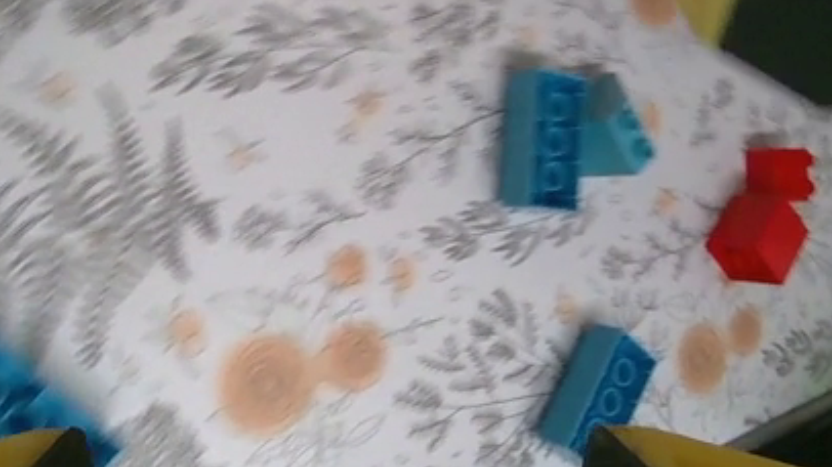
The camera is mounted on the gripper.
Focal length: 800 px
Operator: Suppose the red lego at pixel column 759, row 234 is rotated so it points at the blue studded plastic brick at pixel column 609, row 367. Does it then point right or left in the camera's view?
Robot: left
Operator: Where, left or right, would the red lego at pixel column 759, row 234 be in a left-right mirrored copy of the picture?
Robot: left
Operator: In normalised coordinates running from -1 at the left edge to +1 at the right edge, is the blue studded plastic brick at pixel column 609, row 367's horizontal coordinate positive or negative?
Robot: positive
